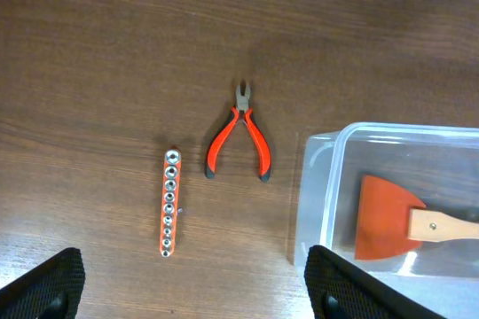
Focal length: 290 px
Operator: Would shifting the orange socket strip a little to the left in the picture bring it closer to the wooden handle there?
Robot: No
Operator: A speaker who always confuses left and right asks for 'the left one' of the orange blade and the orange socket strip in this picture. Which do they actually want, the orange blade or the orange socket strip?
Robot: The orange blade
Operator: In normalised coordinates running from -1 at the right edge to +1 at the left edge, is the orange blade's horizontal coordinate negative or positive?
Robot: Negative
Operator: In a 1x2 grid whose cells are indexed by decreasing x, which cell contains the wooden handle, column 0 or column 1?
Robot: Column 0
